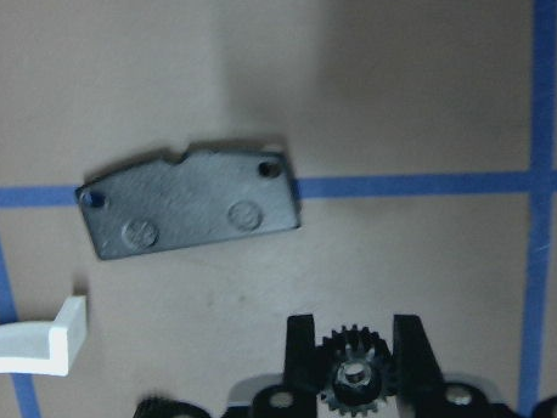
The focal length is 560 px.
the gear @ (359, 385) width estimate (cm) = 1.7
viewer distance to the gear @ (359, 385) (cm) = 14.6
